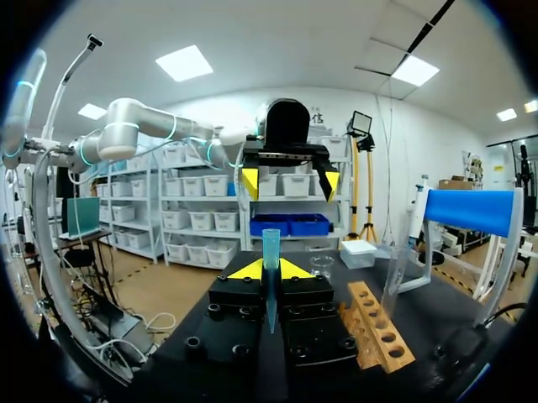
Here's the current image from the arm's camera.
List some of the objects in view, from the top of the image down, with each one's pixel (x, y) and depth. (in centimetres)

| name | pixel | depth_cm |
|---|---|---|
| white storage bin | [336, 146] | 180.9 |
| white storage bin | [267, 184] | 191.3 |
| white storage bin | [294, 185] | 178.8 |
| white storage bin | [214, 185] | 190.0 |
| white storage bin | [192, 186] | 197.9 |
| white storage bin | [173, 186] | 204.1 |
| white storage bin | [139, 186] | 200.6 |
| white storage bin | [121, 213] | 211.6 |
| white storage bin | [180, 219] | 203.9 |
| white storage bin | [203, 221] | 200.2 |
| white storage bin | [224, 222] | 201.0 |
| blue storage bin | [259, 222] | 186.4 |
| blue storage bin | [300, 224] | 180.7 |
| white storage bin | [137, 239] | 213.5 |
| white storage bin | [360, 253] | 51.5 |
| white storage bin | [197, 254] | 195.7 |
| white storage bin | [219, 254] | 191.3 |

